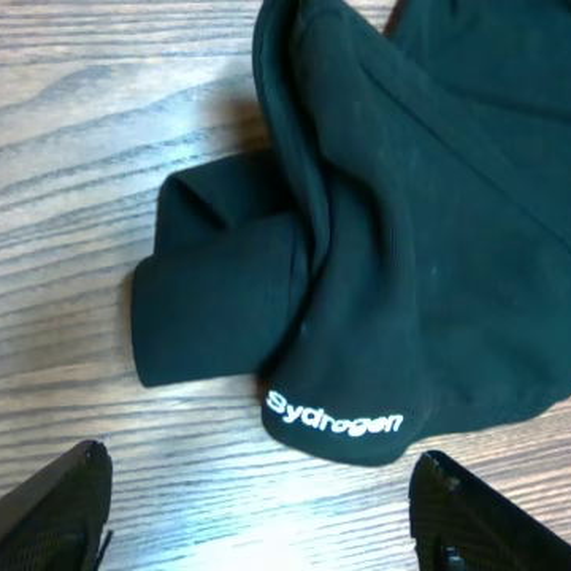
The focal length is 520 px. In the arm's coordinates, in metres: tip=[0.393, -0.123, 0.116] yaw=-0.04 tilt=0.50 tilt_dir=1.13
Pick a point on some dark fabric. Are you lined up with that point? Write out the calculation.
Dark fabric: at (502, 195)
Where the gripper would land: (207, 378)
Offset right in the image ≈ 0.114 m
Offset up in the image ≈ 0.071 m
Image right, in the arm's axes = (cos(yaw), sin(yaw)) = (cos(-0.04), sin(-0.04)) = (0.999, -0.040)
Image up, in the arm's axes = (-sin(yaw), cos(yaw)) = (0.040, 0.999)
Move = offset right × image right + offset up × image up = 0.114 × (0.999, -0.040) + 0.071 × (0.040, 0.999) = (0.117, 0.066) m
Target = tip + move = (0.393, -0.123) + (0.117, 0.066) = (0.510, -0.057) m
Length of the move = √(0.117² + 0.066²) = 0.134 m
Lined up (within 0.02 m)? 0.134 ≥ 0.02, so no
